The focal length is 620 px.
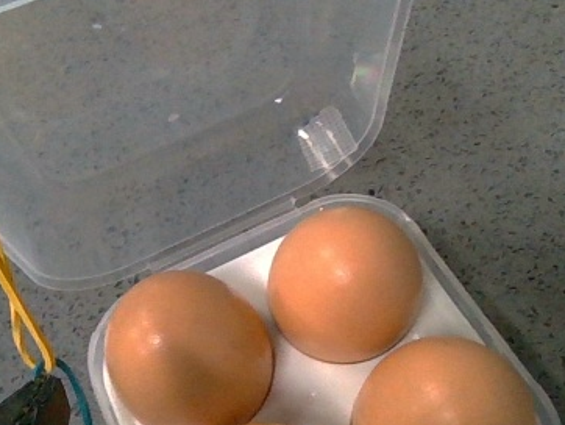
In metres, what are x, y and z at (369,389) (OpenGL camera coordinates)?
(0.020, -0.041, -0.142)

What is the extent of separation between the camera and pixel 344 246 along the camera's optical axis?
158mm

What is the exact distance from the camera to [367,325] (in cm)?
15.3

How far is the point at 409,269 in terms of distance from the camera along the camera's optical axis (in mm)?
160

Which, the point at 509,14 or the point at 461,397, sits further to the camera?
the point at 509,14

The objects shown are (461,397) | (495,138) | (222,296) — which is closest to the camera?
(461,397)

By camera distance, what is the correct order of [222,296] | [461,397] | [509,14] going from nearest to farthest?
[461,397] → [222,296] → [509,14]

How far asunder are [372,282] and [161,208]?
8.6 centimetres

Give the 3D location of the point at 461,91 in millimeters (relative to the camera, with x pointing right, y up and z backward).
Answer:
(75, 51, -268)

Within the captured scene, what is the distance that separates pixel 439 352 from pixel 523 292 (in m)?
0.088

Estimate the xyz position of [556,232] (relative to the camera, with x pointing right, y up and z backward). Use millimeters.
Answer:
(98, -7, -225)

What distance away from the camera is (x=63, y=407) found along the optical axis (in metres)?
0.099

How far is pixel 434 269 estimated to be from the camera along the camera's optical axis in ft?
0.566

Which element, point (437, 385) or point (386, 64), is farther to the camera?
point (386, 64)

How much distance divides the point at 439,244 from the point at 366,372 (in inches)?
3.13

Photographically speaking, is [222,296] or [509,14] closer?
[222,296]

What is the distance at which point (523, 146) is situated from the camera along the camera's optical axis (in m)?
0.249

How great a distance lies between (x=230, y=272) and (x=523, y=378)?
0.085m

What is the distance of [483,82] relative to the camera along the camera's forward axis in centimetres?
27.1

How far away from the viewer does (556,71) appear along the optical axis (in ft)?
0.892

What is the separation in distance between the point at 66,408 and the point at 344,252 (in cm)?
8.0

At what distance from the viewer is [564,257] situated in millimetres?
219

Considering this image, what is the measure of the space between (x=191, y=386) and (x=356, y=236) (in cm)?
5.5
